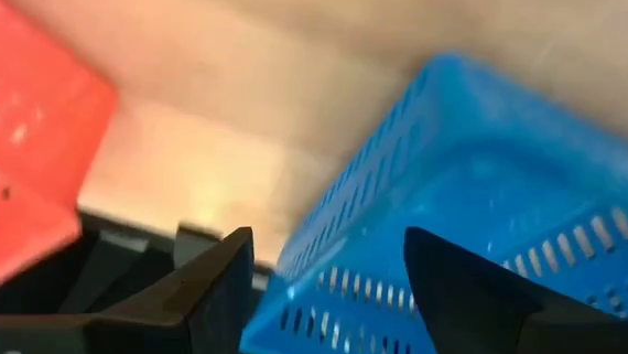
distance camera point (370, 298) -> 7.4 inches
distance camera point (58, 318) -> 1.4 inches
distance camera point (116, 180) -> 7.1 inches
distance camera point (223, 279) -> 2.9 inches
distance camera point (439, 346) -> 3.5 inches
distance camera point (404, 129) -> 3.8 inches
